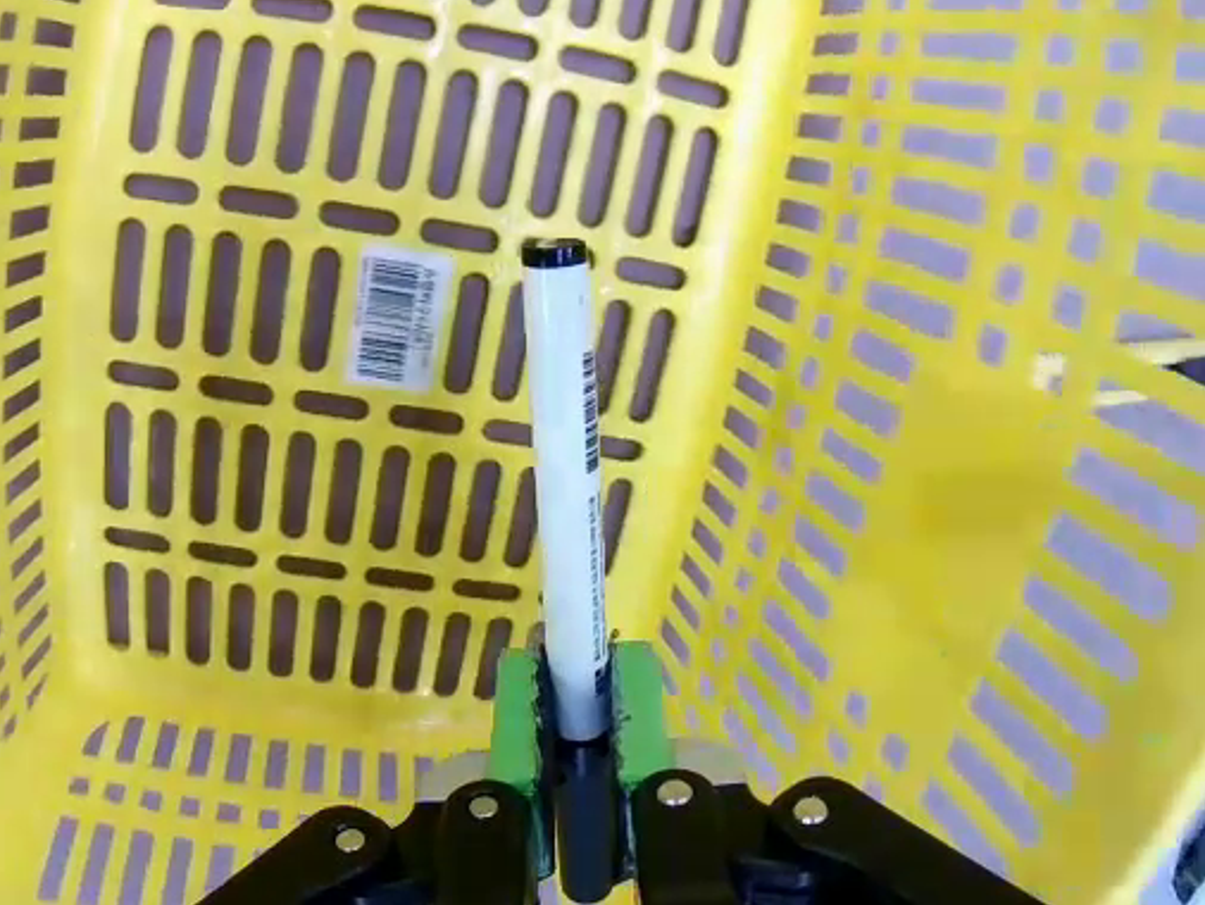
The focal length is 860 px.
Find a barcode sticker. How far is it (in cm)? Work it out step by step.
Pixel: (401, 315)
Endpoints: (386, 386), (410, 250)
Size in the image = √((410 − 386)² + (386 − 250)²) = 138 px
Actual size ≈ 3.9 cm
Distance = focal length × actual size ÷ size in the image = 860 × 3.9 ÷ 138 = 24.3 cm
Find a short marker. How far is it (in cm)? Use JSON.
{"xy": [567, 463], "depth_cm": 12.4}
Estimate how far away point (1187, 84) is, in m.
0.102
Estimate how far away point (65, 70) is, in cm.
18.5
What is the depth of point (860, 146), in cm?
18.9
